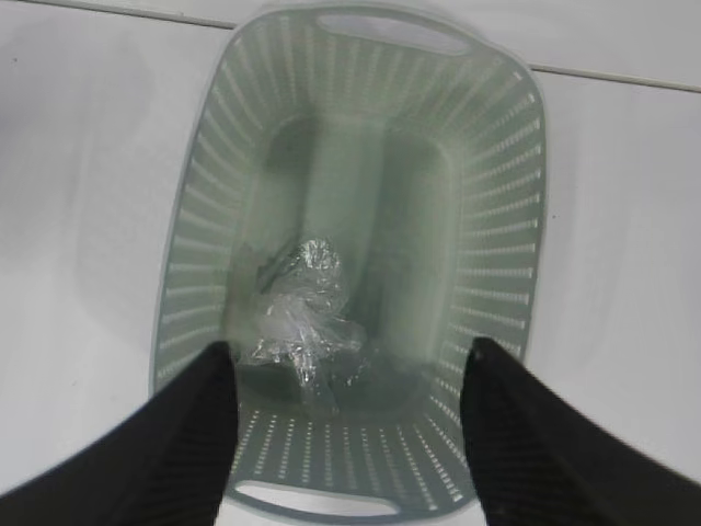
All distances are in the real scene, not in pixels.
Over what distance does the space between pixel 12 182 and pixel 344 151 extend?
187 millimetres

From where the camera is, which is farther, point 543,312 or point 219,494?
point 543,312

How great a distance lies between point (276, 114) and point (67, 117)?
0.12m

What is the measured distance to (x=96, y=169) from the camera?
1.007ft

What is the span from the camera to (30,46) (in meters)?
0.31

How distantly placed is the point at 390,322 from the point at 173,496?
9.20 inches

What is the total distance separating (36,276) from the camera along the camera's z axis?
0.30m

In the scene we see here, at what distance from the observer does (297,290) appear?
27.8 centimetres

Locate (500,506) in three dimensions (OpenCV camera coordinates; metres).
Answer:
(0.027, 0.048, 0.097)

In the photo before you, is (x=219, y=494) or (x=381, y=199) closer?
(x=219, y=494)

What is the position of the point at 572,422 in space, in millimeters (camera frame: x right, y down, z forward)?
(34, 28, 84)

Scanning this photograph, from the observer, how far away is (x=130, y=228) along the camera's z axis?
30.7 cm

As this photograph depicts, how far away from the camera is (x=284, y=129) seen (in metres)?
0.31

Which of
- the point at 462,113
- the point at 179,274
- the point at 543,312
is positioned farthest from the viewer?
the point at 543,312

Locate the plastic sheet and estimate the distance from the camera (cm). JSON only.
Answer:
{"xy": [301, 318], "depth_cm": 27.5}

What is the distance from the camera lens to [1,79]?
306 millimetres

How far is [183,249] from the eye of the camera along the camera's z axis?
0.777 ft

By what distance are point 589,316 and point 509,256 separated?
0.10 m
